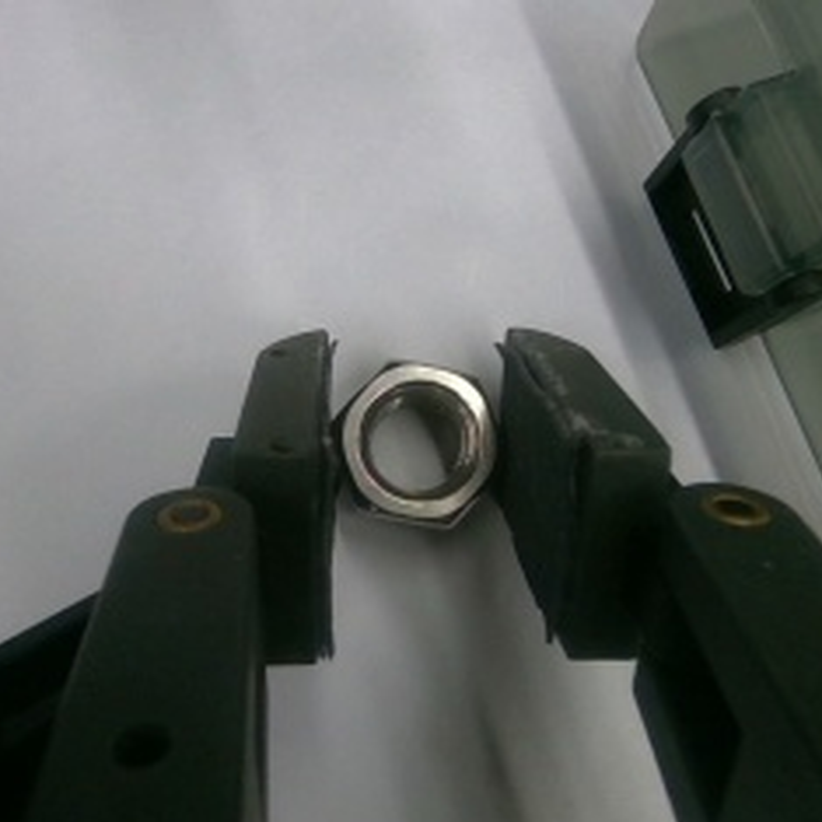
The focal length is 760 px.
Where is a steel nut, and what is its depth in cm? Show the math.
Position in the image: (421, 390)
Edges: (416, 365), (416, 522)
Apparent size = 522 − 365 = 157 px
Real size ≈ 1.9 cm
Depth = focal length × real size / apparent size = 760 × 1.9 / 157 = 9.2 cm
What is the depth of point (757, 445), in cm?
10.9
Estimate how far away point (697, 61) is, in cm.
10.0
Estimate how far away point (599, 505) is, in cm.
7.2
